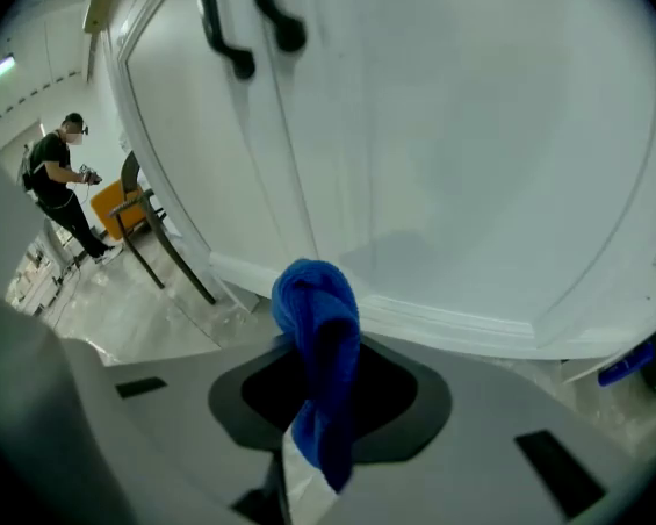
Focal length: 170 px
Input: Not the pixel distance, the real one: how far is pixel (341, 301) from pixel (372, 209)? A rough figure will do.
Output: 7 centimeters.
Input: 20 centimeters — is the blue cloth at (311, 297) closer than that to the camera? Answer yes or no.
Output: Yes.
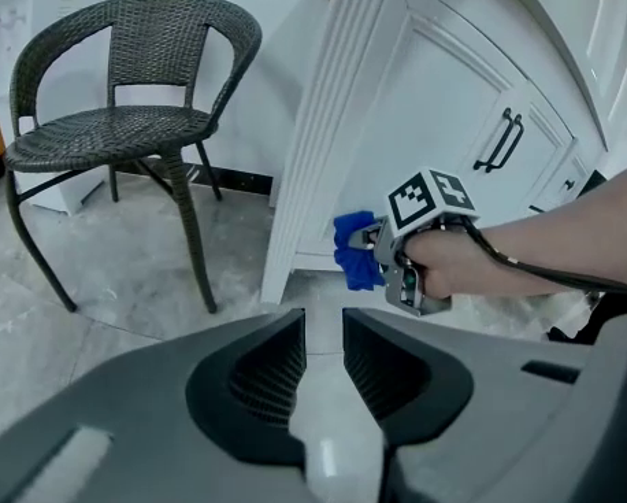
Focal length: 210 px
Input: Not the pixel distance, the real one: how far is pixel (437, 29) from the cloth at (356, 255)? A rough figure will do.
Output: 36 centimeters.
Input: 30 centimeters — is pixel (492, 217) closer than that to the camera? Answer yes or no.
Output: No.
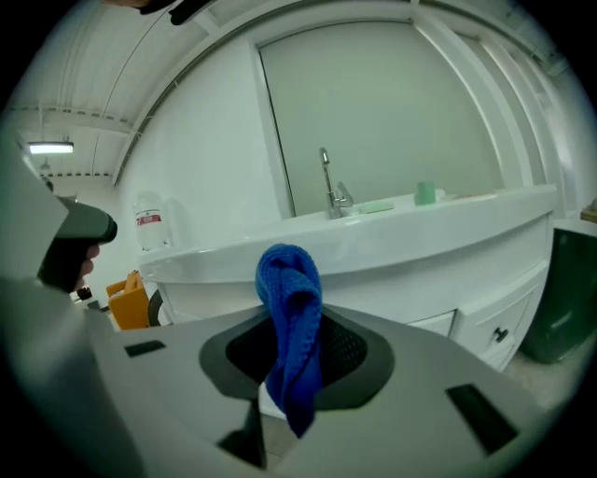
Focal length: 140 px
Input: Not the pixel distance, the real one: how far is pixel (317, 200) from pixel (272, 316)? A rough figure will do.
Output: 77 centimeters.
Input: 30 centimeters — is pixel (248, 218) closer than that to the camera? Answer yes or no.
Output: No.
